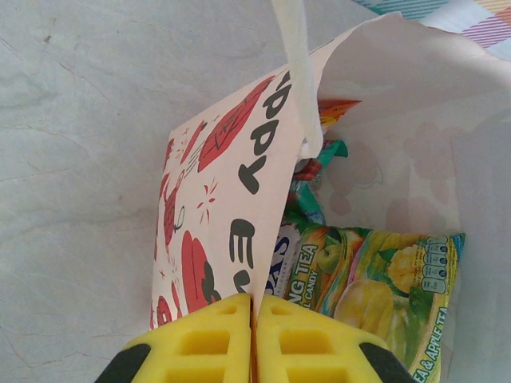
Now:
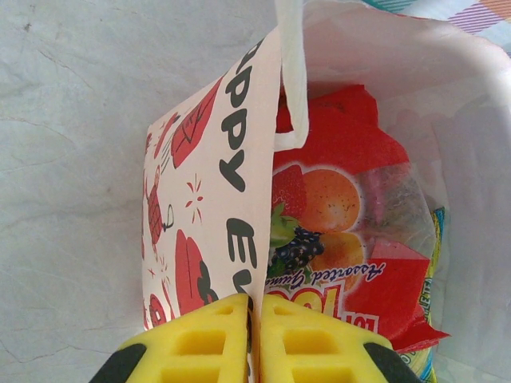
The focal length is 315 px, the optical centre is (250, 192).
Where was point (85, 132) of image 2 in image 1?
[99, 141]
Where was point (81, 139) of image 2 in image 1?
[94, 148]
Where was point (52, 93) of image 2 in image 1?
[68, 103]
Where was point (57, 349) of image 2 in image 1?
[65, 355]
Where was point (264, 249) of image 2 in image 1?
moved
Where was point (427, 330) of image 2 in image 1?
moved
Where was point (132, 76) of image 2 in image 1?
[146, 86]
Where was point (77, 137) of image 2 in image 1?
[91, 146]
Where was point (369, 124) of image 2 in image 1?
moved
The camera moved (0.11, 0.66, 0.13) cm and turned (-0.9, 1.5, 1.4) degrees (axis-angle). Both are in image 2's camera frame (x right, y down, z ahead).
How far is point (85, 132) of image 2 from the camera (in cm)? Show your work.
Same point in image 1: (99, 141)
Lens distortion: small
Without the rotation = (99, 141) rotated by (0.9, -1.5, -1.4) degrees = (87, 139)
Shift in y = 139 - 132 = 7 px, too small to triangulate
Estimated depth ≈ 28.7 cm
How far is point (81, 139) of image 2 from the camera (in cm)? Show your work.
Same point in image 1: (94, 148)
Lens distortion: small
Without the rotation = (94, 148) rotated by (0.9, -1.5, -1.4) degrees = (82, 146)
Shift in y = 146 - 139 = 7 px, too small to triangulate
Estimated depth ≈ 28.5 cm
